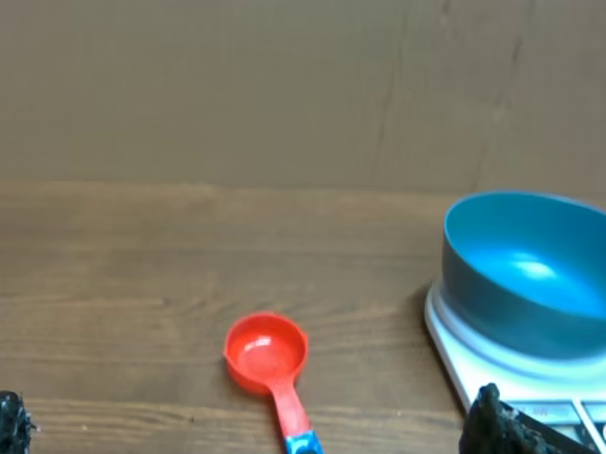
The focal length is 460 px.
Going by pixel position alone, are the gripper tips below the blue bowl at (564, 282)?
Yes
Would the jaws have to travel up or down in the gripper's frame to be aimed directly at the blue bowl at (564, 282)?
Down
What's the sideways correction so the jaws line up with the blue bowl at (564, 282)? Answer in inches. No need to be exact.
11 inches right
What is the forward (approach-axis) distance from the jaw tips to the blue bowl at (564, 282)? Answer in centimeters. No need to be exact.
29 centimeters
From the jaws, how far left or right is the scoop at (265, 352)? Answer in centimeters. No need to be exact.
1 centimeter right
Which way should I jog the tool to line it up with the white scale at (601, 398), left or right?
Right
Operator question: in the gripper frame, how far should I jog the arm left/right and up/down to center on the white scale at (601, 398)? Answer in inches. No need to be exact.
10 inches right, then 7 inches down
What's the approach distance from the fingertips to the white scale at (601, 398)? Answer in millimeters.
183 millimeters
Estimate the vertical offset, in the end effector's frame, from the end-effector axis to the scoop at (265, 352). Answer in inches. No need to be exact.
6 inches down
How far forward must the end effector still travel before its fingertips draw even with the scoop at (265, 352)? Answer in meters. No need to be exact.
0.23 meters
